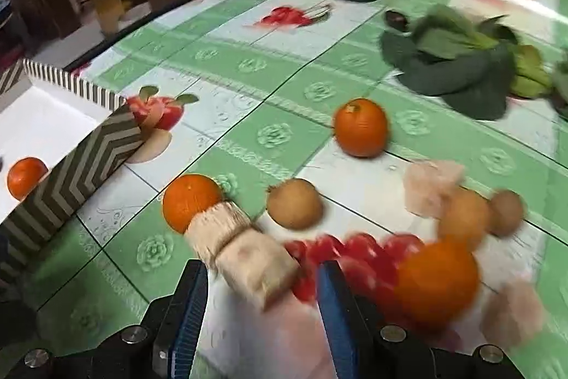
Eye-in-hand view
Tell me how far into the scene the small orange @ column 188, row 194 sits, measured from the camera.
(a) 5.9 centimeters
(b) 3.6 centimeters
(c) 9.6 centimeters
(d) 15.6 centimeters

d

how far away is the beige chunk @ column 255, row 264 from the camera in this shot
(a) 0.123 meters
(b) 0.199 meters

a

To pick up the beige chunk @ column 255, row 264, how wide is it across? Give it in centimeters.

2.5 centimeters

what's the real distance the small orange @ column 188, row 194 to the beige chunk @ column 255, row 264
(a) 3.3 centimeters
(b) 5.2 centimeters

b

